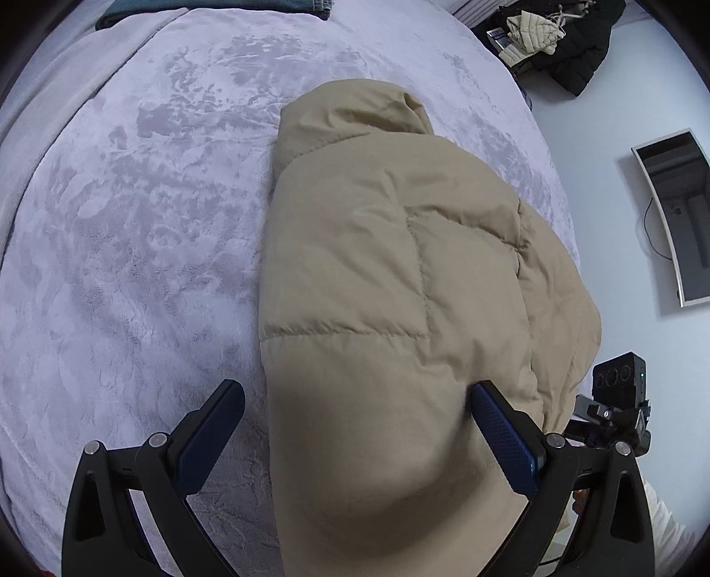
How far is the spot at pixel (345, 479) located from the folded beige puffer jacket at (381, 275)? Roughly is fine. Approximately 0.09 m.
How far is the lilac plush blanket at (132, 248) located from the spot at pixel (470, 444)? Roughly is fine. Approximately 0.24 m.
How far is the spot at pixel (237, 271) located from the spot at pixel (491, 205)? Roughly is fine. Approximately 0.17 m.
